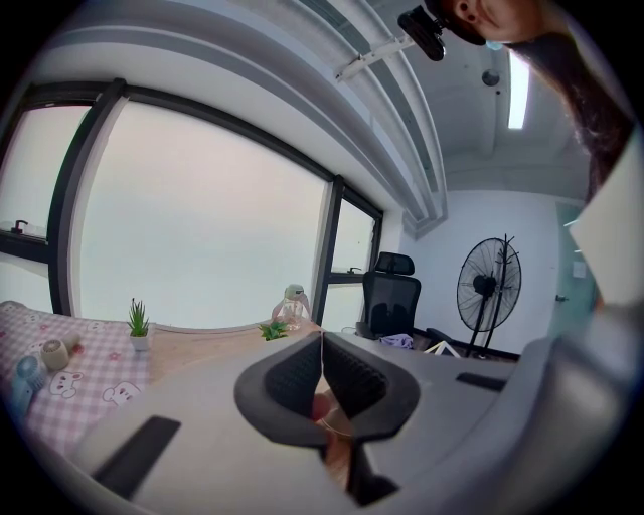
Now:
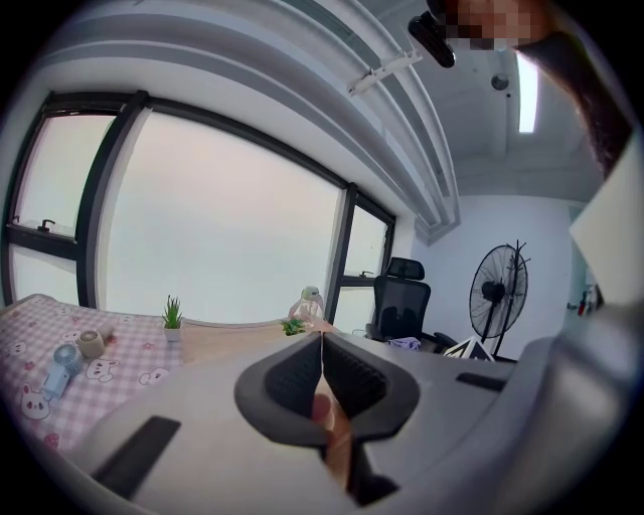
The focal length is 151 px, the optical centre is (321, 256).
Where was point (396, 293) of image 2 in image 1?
[386, 289]
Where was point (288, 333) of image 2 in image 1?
[268, 338]
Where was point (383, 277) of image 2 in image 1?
[372, 272]
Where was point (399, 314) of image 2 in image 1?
[390, 310]
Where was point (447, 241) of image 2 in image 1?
[434, 237]
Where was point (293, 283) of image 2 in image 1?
[277, 281]
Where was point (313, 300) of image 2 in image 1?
[297, 299]
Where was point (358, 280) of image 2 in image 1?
[346, 276]
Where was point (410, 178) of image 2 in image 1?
[398, 172]
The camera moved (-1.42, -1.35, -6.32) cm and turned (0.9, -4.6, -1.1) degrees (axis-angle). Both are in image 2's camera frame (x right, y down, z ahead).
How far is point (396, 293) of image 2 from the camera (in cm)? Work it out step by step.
Match in image 1: (386, 289)
Lens distortion: too large to triangulate
Estimated depth ≈ 118.1 cm
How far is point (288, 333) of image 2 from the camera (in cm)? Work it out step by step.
Match in image 1: (268, 338)
Lens distortion: too large to triangulate
Estimated depth ≈ 48.6 cm
